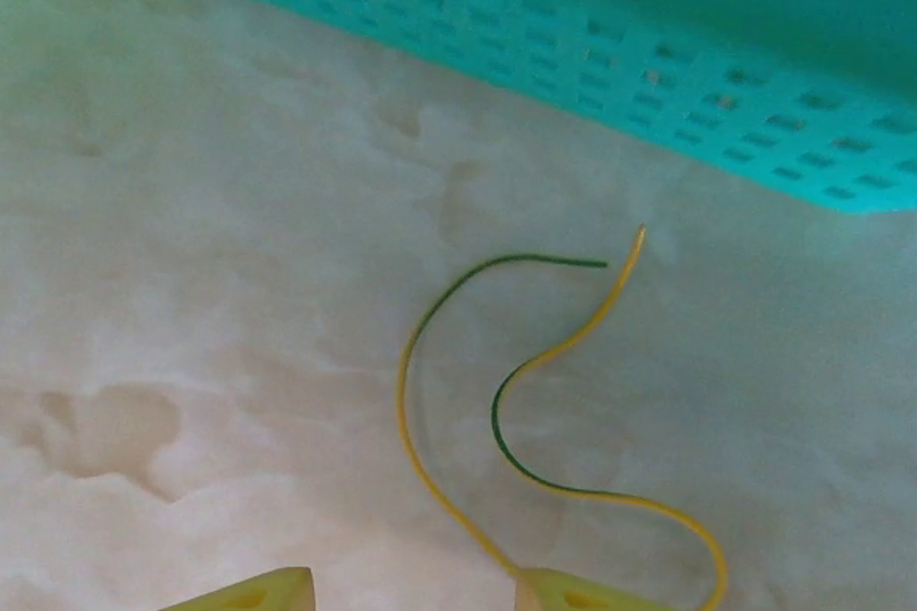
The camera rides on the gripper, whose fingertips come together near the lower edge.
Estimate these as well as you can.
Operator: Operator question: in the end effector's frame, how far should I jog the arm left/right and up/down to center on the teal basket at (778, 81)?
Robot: right 0.050 m, up 0.071 m
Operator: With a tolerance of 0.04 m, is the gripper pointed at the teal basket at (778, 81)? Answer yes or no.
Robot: no
